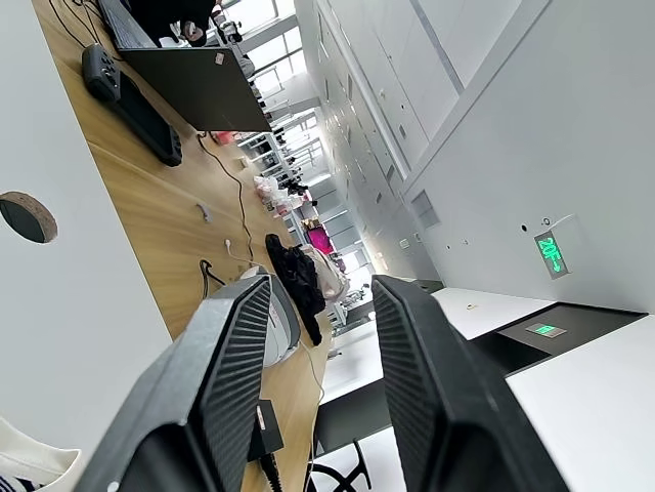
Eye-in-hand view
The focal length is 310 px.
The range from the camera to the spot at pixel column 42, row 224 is 28.4 cm.
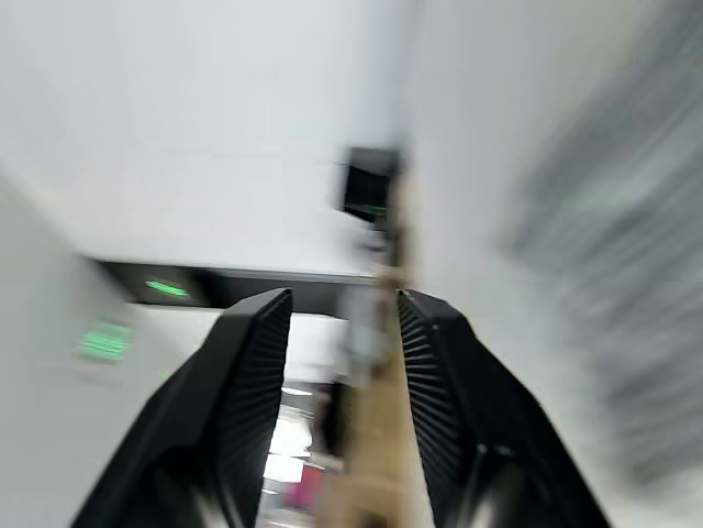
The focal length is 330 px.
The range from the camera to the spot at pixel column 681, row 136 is 11.9 cm.
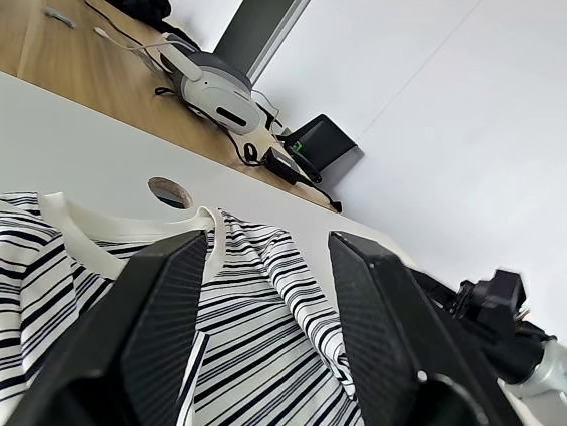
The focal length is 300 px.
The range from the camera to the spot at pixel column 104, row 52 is 52.4 cm.
